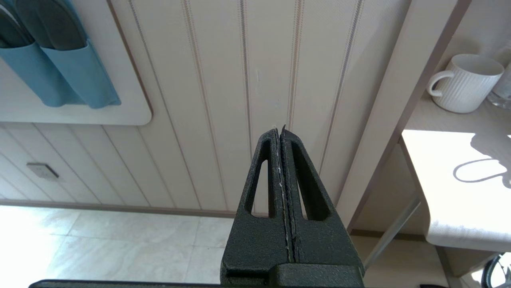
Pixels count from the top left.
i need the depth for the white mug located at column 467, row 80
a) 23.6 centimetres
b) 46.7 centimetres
b
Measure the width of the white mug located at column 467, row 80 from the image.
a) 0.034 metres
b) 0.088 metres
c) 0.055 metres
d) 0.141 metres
b
